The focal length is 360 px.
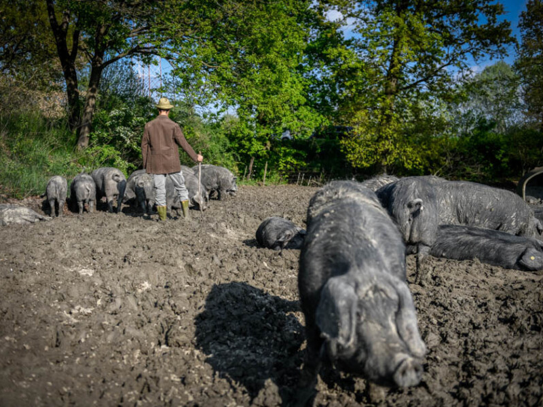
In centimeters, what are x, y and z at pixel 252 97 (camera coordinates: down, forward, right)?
(-386, 1307, -68)

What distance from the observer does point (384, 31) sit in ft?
47.2

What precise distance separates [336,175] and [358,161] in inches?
150

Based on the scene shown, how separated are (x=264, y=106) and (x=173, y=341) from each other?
46.0ft

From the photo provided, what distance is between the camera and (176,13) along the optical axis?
11.4 meters

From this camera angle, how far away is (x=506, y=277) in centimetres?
549

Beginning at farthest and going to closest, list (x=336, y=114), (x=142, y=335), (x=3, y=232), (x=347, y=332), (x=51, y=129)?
(x=336, y=114) > (x=51, y=129) > (x=3, y=232) > (x=142, y=335) > (x=347, y=332)

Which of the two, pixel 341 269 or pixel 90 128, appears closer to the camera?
pixel 341 269

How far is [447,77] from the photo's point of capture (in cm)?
1483

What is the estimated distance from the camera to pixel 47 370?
264cm

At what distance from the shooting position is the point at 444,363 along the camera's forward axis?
3047 mm

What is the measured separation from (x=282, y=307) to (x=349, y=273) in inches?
82.5

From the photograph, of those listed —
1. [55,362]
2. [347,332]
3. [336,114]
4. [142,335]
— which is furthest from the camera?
[336,114]

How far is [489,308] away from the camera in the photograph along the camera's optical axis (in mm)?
4117

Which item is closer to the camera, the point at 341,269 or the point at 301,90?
the point at 341,269

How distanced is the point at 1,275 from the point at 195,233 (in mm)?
3071

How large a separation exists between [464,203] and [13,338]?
743 cm

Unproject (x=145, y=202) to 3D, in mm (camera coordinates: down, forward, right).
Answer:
(-27, 9219, -3248)

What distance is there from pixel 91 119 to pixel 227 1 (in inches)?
253

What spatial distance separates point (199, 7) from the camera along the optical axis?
1194 centimetres

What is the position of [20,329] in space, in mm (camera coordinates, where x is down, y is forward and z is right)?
(1082, 3047, -2156)

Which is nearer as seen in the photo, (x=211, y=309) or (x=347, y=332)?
(x=347, y=332)

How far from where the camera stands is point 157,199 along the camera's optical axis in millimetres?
7749
